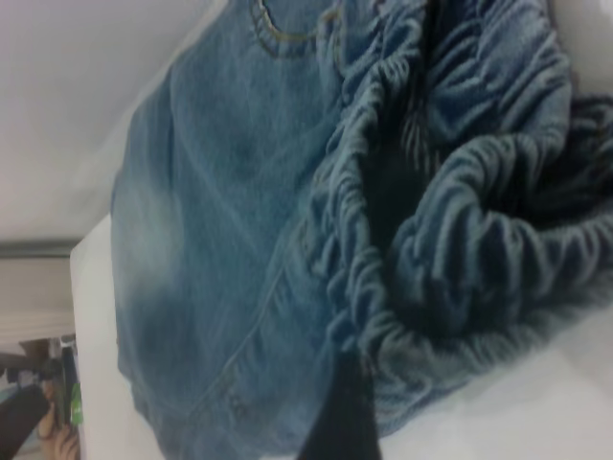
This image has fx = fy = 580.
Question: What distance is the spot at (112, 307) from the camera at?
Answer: approximately 28.0 inches

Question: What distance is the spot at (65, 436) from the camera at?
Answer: approximately 79.8 inches

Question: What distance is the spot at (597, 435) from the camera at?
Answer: approximately 6.6 inches

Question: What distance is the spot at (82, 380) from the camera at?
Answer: approximately 35.9 inches

